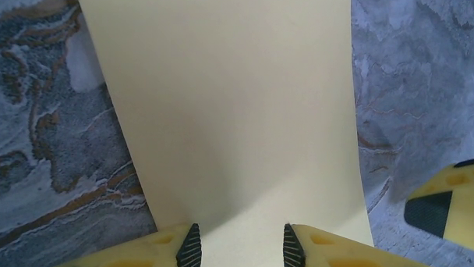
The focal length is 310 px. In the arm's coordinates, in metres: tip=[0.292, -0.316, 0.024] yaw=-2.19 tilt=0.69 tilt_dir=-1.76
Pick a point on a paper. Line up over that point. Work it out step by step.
Paper: at (221, 36)
Going straight down, the gripper lands at: (222, 228)
Gap right in the image ≈ -0.001 m
Gap up in the image ≈ 0.061 m
Image right, in the arm's axes = (cos(yaw), sin(yaw)) = (cos(-2.19), sin(-2.19)) = (-0.580, -0.814)
Image up, in the arm's axes = (-sin(yaw), cos(yaw)) = (0.814, -0.580)
Move = gap right · image right + gap up · image up = -0.001 · (-0.580, -0.814) + 0.061 · (0.814, -0.580) = (0.050, -0.035) m
Goal = tip + move = (0.292, -0.316) + (0.050, -0.035) = (0.342, -0.351) m
Length of the move = √(0.050² + (-0.035)²) = 0.061 m
Lined up already (within 0.02 m)? 0.061 ≥ 0.02, so no
